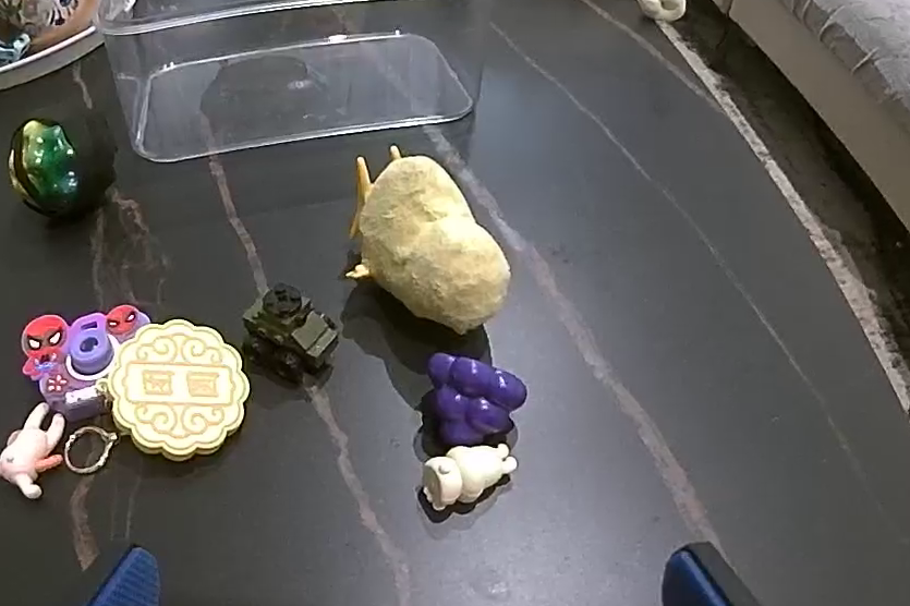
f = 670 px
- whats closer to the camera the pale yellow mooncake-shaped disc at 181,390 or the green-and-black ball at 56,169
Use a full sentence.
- Of the pale yellow mooncake-shaped disc at 181,390 and the green-and-black ball at 56,169, the shallower in depth is the pale yellow mooncake-shaped disc.
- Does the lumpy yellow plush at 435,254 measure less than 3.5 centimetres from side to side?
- no
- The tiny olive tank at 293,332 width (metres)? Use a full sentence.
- The breadth of the tiny olive tank at 293,332 is about 0.041 metres.
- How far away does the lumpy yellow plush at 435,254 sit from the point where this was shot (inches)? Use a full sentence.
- The estimated depth of the lumpy yellow plush at 435,254 from the camera is 10.3 inches.
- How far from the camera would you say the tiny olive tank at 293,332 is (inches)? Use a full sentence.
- Relative to the camera, the tiny olive tank at 293,332 sits at a depth of 10.5 inches.
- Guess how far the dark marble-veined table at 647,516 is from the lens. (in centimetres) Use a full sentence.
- The dark marble-veined table at 647,516 lies at roughly 24.5 centimetres from the camera.
